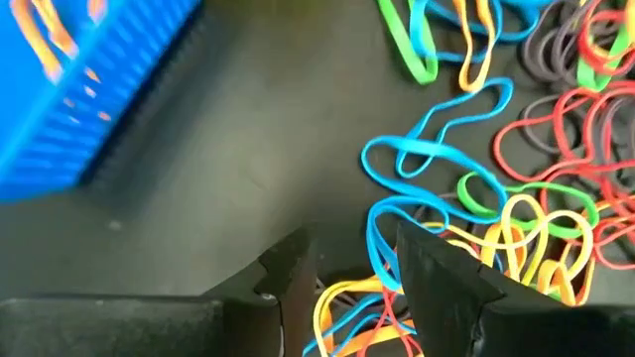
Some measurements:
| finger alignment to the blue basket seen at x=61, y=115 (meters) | left: 0.109; up: 0.038 |
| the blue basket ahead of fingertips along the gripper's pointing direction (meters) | 0.026 |
